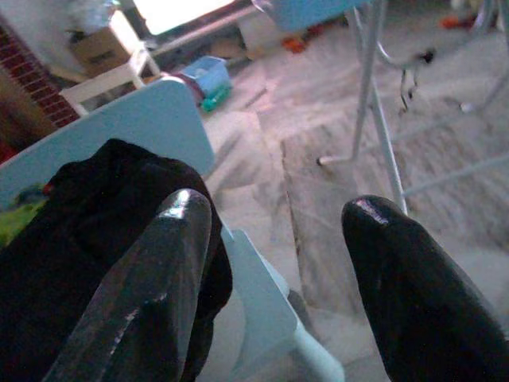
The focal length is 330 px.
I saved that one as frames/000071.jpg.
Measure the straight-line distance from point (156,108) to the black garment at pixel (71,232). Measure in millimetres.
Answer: Roughly 289 mm in a straight line.
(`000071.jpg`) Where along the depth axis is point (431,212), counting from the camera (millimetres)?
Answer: Looks like 915 mm.
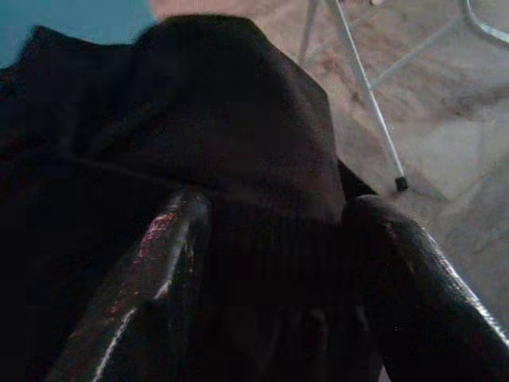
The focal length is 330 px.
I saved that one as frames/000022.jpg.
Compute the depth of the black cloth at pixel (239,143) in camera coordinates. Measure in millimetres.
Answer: Its depth is about 120 mm.
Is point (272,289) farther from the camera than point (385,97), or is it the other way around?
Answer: Point (385,97), by depth.
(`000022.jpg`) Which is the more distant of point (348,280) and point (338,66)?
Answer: I think point (338,66).
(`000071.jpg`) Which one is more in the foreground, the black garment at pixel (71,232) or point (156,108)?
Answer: Pretty sure it's the black garment at pixel (71,232).
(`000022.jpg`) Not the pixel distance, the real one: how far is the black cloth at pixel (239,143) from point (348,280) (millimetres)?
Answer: They're about 61 mm apart.
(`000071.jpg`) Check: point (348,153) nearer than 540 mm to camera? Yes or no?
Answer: no
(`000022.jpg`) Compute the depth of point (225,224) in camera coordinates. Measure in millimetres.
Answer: 102 mm from the camera.
